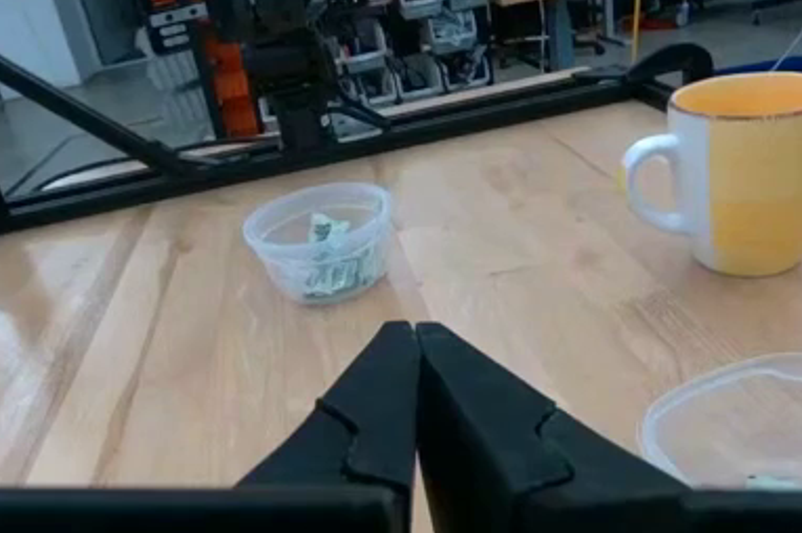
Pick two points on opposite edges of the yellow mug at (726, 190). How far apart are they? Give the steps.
Real span ≈ 12.0 cm
Endpoints: (713, 269), (746, 74)
Span in pixels = √((746 − 713)² + (269 − 74)²) = 198 px
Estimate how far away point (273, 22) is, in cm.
52.6
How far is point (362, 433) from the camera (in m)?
0.07
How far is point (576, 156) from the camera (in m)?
0.62
